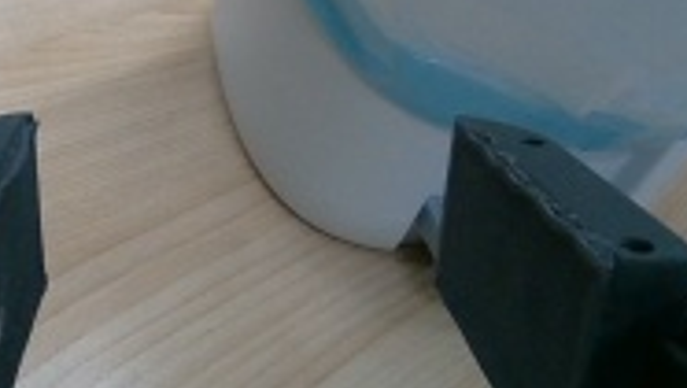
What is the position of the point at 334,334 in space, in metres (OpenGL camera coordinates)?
(-0.004, -0.045, -0.259)

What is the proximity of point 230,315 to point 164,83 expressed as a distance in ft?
0.372

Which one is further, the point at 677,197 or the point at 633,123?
the point at 677,197

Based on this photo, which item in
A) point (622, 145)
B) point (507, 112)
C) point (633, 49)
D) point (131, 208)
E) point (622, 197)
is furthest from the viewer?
point (131, 208)

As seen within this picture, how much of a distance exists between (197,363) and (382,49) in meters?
0.105

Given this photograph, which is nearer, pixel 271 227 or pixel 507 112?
pixel 507 112

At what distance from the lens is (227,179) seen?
29.2 centimetres

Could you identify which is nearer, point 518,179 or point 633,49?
point 518,179

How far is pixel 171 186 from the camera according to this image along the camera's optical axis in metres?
0.281

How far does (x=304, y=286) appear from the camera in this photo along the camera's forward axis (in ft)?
0.882

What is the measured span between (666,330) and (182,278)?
19.1cm

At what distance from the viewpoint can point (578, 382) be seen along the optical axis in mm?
87

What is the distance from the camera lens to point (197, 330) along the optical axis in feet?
0.802

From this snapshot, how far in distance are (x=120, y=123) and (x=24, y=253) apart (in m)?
0.206

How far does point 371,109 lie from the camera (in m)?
0.240

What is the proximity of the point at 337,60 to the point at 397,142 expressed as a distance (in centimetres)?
3.1

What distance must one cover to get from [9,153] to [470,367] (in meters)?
0.199

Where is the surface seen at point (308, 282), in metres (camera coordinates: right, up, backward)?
(-0.013, -0.029, -0.270)

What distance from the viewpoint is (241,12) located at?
282 millimetres

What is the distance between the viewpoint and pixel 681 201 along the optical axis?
1.169ft

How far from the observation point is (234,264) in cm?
26.7

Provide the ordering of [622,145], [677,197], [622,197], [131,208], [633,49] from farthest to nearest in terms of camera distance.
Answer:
[677,197], [131,208], [622,145], [633,49], [622,197]

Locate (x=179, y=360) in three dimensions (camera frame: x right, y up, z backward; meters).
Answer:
(-0.050, -0.050, -0.236)
